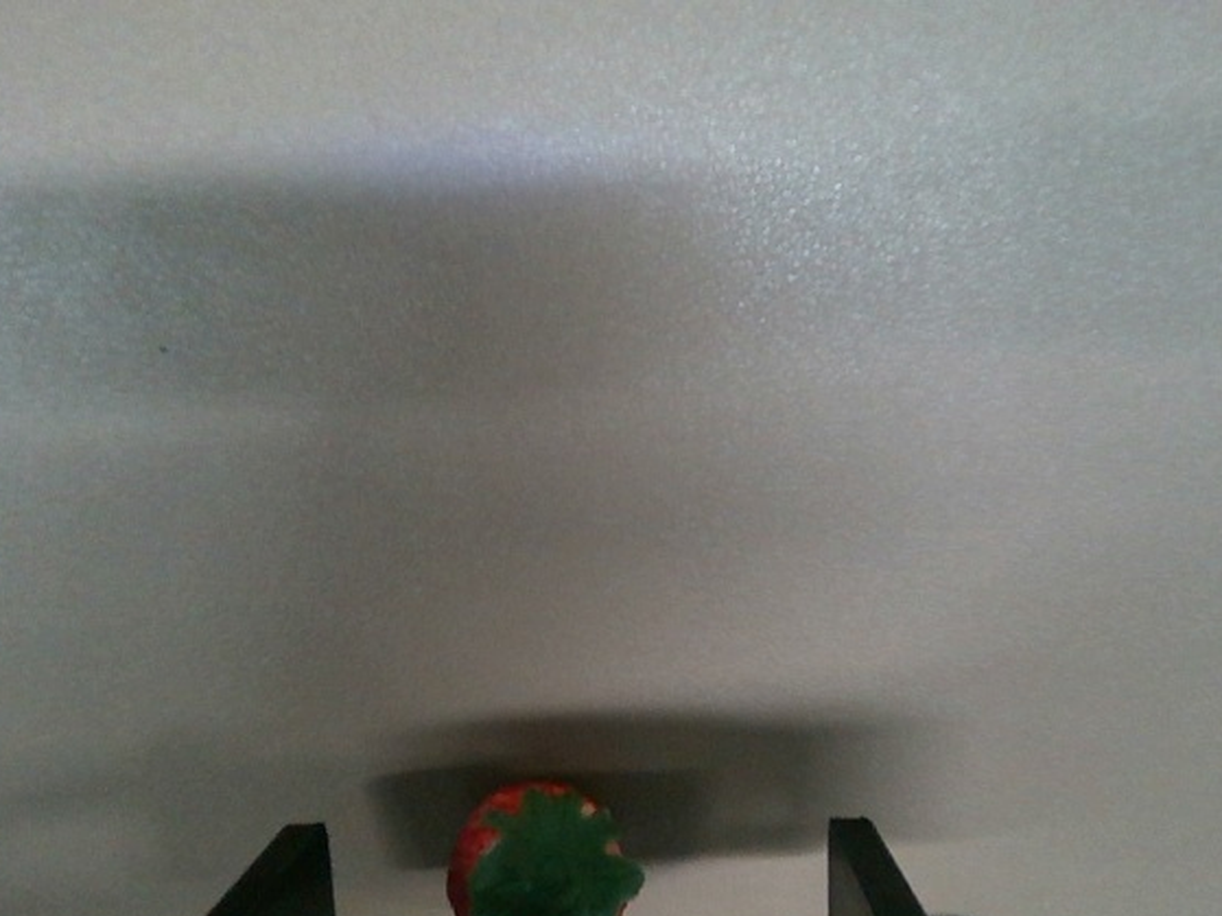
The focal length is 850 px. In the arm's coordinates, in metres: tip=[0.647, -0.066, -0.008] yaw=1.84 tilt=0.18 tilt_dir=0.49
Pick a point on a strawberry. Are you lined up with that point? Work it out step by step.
Strawberry: at (543, 875)
Spot straight below the gripper: (581, 836)
Gap right in the image ≈ -0.006 m
Gap up in the image ≈ 0.009 m, ignoring height (the point only appears below the landing spot because of the viewpoint)
Image right, in the arm's axes = (cos(yaw), sin(yaw)) = (cos(1.84), sin(1.84)) = (-0.266, 0.964)
Image up, in the arm's axes = (-sin(yaw), cos(yaw)) = (-0.964, -0.266)
Move = gap right · image right + gap up · image up = -0.006 · (-0.266, 0.964) + 0.009 · (-0.964, -0.266) = (-0.007, -0.008) m
New position = tip + move = (0.647, -0.066) + (-0.007, -0.008) = (0.640, -0.074) m
Length of the move = √((-0.007)² + (-0.008)²) = 0.011 m
Lined up (within 0.02 m)? 0.011 < 0.02, so yes
